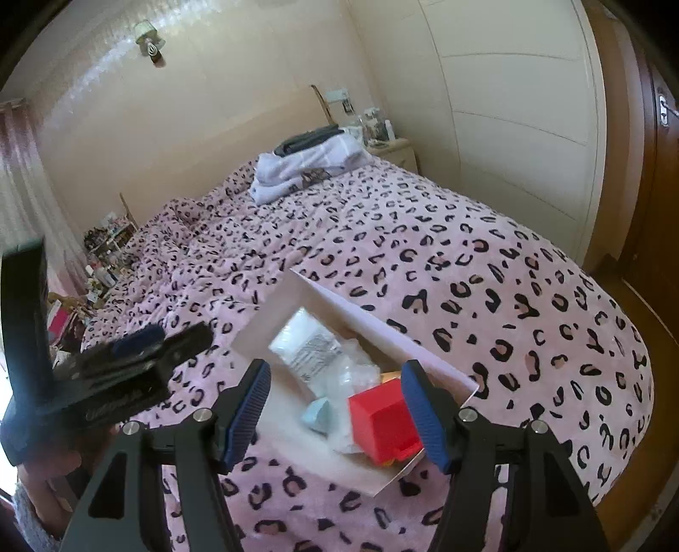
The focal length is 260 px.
Input: Where in the image do you see a cream wardrobe, and how far from the camera (in centimeters)?
Output: (509, 106), 64.2 cm
Input: The nightstand at (395, 151): how much farther than point (217, 192)? In centimeters, please.
Output: About 33.2 cm.
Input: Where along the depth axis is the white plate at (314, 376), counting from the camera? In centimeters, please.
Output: I can't spot any white plate.
Input: the depth at the white printed packet? In centimeters, please.
Output: About 26.1 cm.
Input: Say the depth of the pink leopard-print bed cover at (467, 255). In centimeters, please.
Output: About 42.6 cm.
